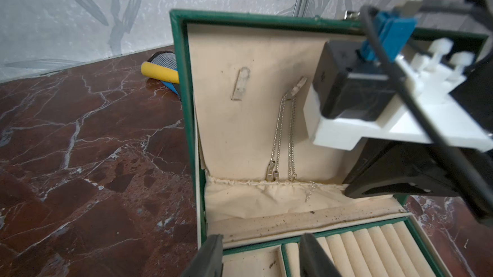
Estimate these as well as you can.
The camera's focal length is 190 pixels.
Should the gripper translate right or left in the image frame to increase separation from the lid hook at pixel (299, 84)?
=> left
Moving the pocket at pixel (254, 197) toward the lid hook at pixel (299, 84): up or down, as seen in the picture?
=> up
